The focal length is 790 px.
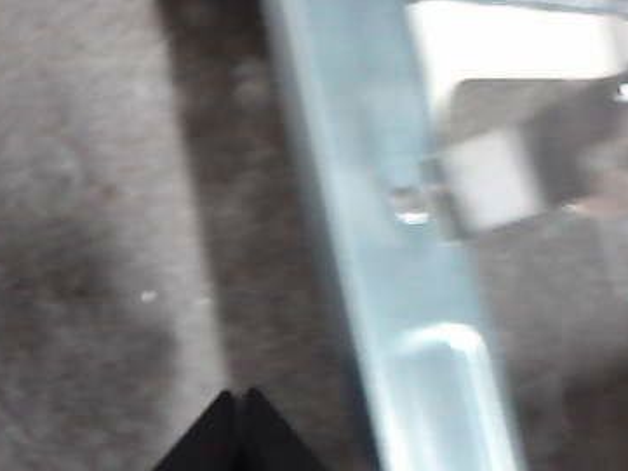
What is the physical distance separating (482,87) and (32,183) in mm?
95

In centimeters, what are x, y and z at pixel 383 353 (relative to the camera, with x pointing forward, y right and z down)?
(12.3, 1.1, 1.8)

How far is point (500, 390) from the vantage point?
139 millimetres

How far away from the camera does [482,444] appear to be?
5.25 inches

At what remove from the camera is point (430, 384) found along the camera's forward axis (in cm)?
12.8

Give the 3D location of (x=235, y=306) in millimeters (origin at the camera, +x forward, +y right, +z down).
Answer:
(159, -16, 14)

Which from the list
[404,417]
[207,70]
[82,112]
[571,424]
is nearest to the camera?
[404,417]

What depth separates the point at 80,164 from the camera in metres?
0.141

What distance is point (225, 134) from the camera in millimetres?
164

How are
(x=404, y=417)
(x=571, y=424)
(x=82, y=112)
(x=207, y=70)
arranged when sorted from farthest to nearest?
1. (x=571, y=424)
2. (x=207, y=70)
3. (x=82, y=112)
4. (x=404, y=417)

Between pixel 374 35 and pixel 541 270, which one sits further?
pixel 541 270

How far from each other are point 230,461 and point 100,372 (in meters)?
0.045

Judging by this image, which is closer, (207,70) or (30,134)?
(30,134)

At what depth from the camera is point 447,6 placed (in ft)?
0.539

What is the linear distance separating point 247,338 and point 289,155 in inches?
1.66

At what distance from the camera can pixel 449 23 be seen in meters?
0.165

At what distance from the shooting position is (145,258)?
0.147 m

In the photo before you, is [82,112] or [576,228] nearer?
[82,112]

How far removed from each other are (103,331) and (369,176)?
0.055 metres

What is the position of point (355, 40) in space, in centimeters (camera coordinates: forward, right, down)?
(13.2, 0.7, -3.2)

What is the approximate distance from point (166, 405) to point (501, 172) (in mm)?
74

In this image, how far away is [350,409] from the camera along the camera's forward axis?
0.125m

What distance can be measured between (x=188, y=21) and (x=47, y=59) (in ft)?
0.112
